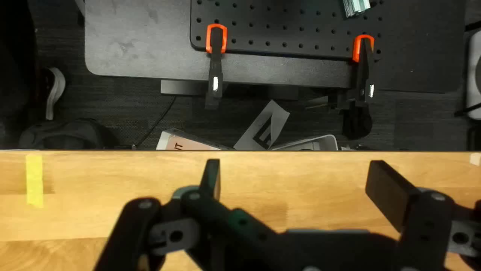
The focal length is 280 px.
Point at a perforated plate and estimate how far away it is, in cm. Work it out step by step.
Pixel: (301, 28)
Edge pixels: (190, 28), (384, 28)
Size in pixels = 384 - 190 = 194 px
Physical size: about 35.9 cm
Distance = focal length * physical size / size in pixels = 280 * 35.9 / 194 = 51.8 cm
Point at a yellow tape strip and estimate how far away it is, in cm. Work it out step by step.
Pixel: (34, 165)
Edge pixels: (33, 154), (35, 206)
Size in pixels = sqrt((35 - 33)^2 + (206 - 154)^2) = 52 px
Physical size: about 8.7 cm
Distance = focal length * physical size / size in pixels = 280 * 8.7 / 52 = 46.8 cm
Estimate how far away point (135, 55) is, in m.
0.468
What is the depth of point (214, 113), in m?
1.270
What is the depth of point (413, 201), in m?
0.119
